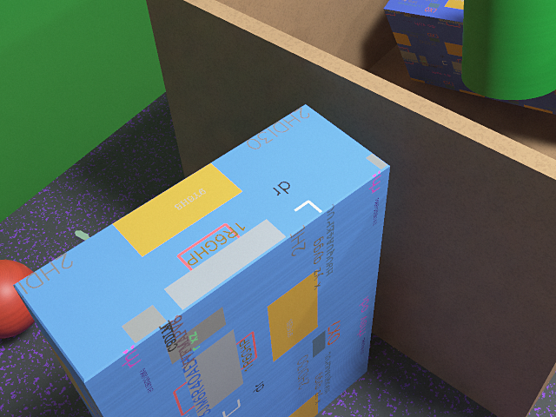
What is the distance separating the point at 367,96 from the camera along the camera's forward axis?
1.145ft

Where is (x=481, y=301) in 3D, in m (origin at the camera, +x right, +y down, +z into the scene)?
(0.115, 0.053, 0.393)

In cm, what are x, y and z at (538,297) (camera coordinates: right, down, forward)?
(13.4, 4.6, 35.8)

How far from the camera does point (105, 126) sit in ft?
2.931

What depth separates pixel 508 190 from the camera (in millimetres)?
324

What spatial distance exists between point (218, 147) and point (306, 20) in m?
0.147

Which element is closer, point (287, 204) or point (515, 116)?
point (287, 204)

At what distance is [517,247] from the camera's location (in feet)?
1.131

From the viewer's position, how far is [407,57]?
64.5 cm

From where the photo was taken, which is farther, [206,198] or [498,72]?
[498,72]

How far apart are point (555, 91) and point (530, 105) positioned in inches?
1.45

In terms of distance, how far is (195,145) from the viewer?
1.659ft

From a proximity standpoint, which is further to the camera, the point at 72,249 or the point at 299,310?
the point at 299,310

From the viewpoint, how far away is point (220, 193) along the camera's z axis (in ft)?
1.045

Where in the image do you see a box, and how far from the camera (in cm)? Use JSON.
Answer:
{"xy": [227, 284], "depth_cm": 28.9}

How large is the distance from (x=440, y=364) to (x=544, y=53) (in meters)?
0.219

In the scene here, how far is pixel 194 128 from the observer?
491 millimetres

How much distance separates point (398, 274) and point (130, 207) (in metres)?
0.260
